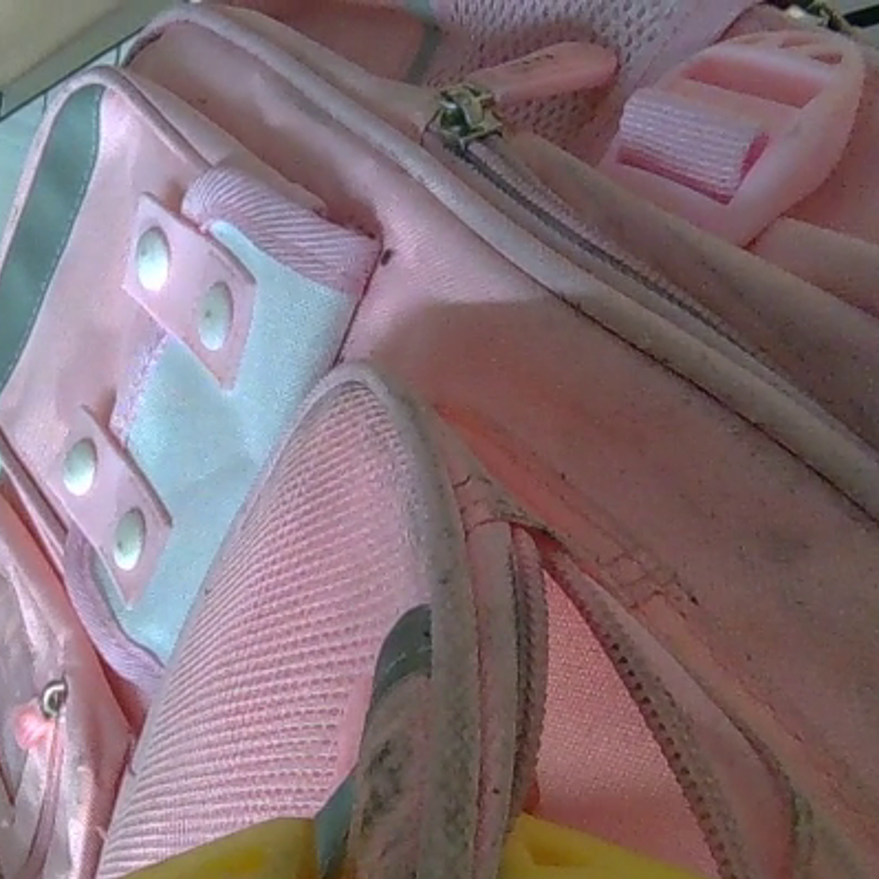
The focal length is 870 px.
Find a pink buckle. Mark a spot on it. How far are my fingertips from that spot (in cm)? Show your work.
Where the fingertips would meet: pixel (390, 859), depth ~ 9.3 cm
Pink buckle: pixel (741, 131), depth ~ 14.1 cm
Forward = object depth - fingertip depth = 14.1 - 9.3 = 4.8 cm
Right of the fingertips ~ 5.9 cm
Down from the fingertips ~ -10.1 cm
Total distance = sqrt(forward**2 + right**2 + down**2) = sqrt(4.8**2 + 5.9**2 + (-10.1)**2) = 12.6 cm
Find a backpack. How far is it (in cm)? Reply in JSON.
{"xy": [576, 357], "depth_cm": 13.2}
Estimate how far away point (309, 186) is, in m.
0.177
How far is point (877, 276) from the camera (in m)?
0.130
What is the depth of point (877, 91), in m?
0.145
